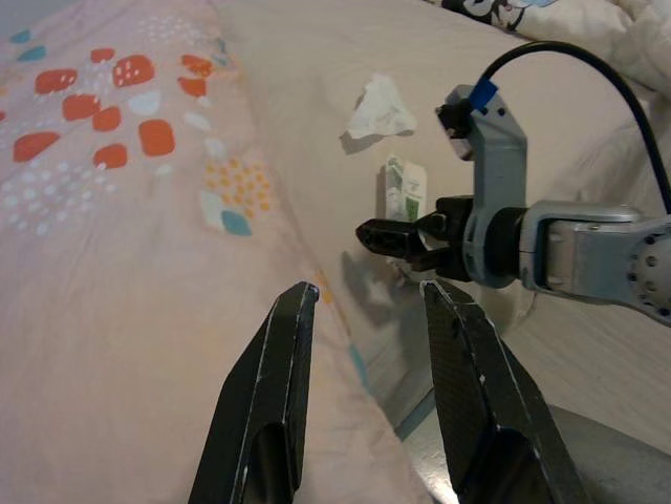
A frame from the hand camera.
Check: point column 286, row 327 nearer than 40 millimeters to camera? No
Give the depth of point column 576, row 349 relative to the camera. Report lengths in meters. Approximately 0.78 meters
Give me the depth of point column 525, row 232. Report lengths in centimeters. Approximately 25 centimeters
